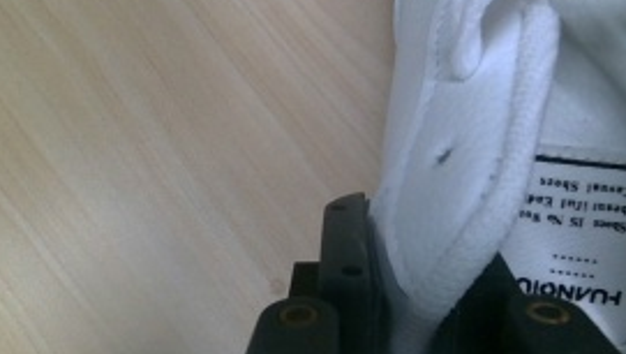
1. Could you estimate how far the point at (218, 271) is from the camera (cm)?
19 cm
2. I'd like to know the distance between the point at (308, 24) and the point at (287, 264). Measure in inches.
4 in
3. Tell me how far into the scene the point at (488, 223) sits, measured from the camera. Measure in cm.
8 cm
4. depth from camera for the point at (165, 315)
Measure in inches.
8 in
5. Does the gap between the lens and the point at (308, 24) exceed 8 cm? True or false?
True
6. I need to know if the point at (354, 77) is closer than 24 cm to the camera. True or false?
True
